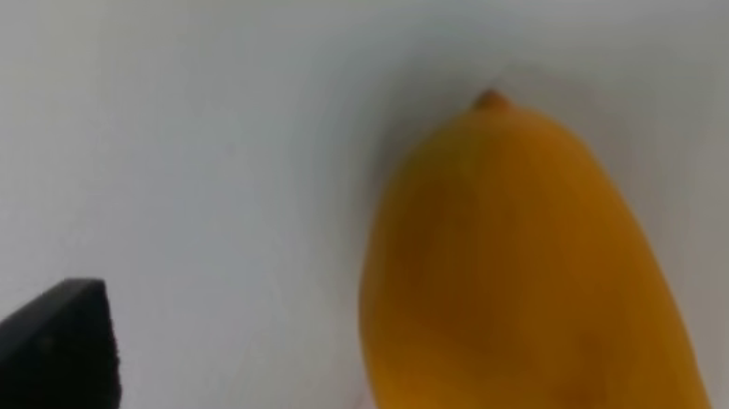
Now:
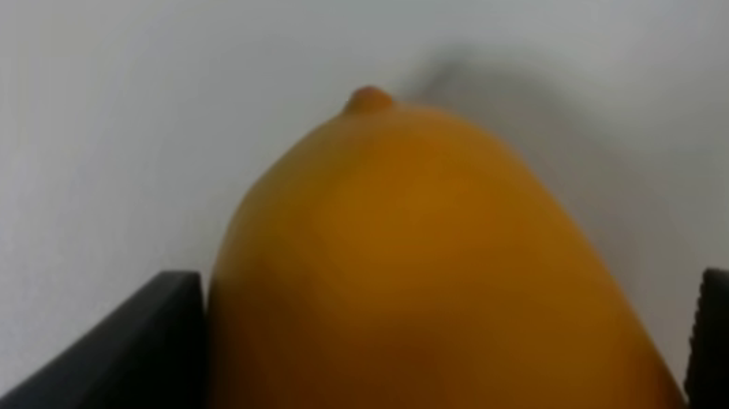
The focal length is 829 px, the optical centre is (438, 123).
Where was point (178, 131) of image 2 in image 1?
[304, 134]
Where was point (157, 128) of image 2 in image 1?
[289, 132]
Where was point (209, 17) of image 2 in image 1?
[326, 47]
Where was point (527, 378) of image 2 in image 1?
[575, 323]
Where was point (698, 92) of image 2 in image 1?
[691, 108]
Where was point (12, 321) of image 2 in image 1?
[188, 271]
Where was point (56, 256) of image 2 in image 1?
[218, 225]
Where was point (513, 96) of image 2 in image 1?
[552, 110]
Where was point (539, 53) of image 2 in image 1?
[572, 78]
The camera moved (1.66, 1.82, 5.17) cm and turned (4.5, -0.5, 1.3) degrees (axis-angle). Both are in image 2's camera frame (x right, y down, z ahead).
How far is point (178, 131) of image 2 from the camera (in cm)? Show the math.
In image 1: (304, 134)
Lens distortion: small
Without the rotation = (304, 134) rotated by (-4.5, 0.5, -1.3) degrees = (312, 202)
Parallax in x = 312 - 178 = 134 px
Pixels from centre = 312 - 438 = -126 px
Depth = (focal length * move right - pixels from centre * move ahead) / parallax = (829 * 1.66 - (-126) * 5.17) / 134 = (1376.14 - (-651.42)) / 134 = 2027.56 / 134 = 15.1 cm
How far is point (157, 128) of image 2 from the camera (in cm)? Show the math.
In image 1: (289, 132)
Lens distortion: small
Without the rotation = (289, 132) rotated by (-4.5, 0.5, -1.3) degrees = (297, 201)
Parallax in x = 297 - 157 = 140 px
Pixels from centre = 297 - 438 = -141 px
Depth = (focal length * move right - pixels from centre * move ahead) / parallax = (829 * 1.66 - (-141) * 5.17) / 140 = (1376.14 - (-728.97)) / 140 = 2105.11 / 140 = 15.0 cm
